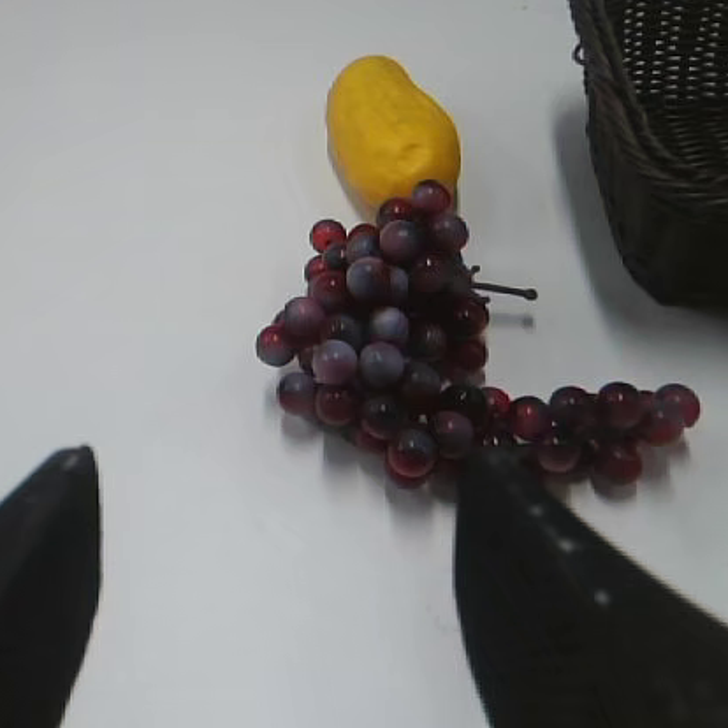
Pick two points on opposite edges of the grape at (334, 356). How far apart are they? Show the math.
Real span ≈ 1.7 cm
Edges: (334, 340), (334, 384)
Span in the image = 384 - 340 = 44 px
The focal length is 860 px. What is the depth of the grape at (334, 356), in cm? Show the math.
Depth = focal length × real span / span in the image = 860 × 1.7 / 44 = 33.2 cm
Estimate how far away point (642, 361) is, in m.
0.39
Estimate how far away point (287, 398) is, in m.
0.35
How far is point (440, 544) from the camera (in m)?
0.33
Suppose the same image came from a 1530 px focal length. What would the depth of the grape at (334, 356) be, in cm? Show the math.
Depth = focal length × real span / span in the image = 1530 × 1.7 / 44 = 59.1 cm
